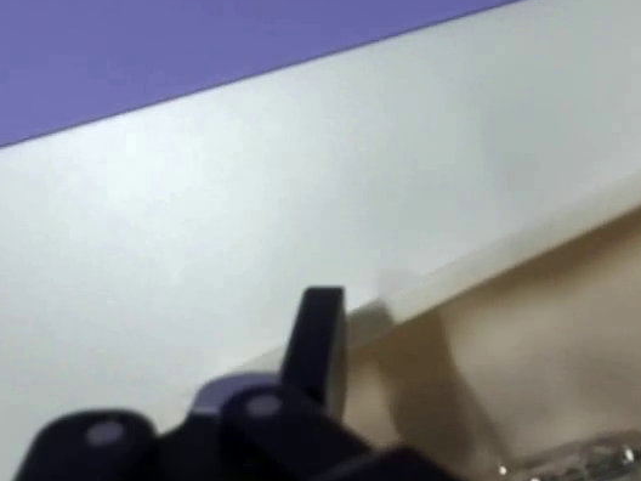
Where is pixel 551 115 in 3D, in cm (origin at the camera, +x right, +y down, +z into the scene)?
(5.2, -2.8, 19.4)

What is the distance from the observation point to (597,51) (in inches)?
7.60

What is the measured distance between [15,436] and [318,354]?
0.106 meters

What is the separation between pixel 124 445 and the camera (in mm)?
108

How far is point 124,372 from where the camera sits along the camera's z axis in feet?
0.675

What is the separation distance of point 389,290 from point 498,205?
0.031m

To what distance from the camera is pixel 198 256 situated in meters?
0.204

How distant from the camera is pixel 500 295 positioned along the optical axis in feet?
0.640

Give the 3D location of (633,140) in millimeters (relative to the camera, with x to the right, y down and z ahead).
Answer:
(70, -22, 192)

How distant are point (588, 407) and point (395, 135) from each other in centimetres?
7.4

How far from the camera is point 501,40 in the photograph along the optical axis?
0.642ft

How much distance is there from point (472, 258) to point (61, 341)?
9.4 centimetres

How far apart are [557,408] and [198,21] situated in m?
0.118

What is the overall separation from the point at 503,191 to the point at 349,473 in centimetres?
11.3

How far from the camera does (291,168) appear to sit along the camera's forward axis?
0.201 m

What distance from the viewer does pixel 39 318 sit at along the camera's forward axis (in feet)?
0.683

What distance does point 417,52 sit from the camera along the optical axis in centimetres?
19.8

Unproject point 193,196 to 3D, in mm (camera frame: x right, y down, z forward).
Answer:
(-28, -10, 204)
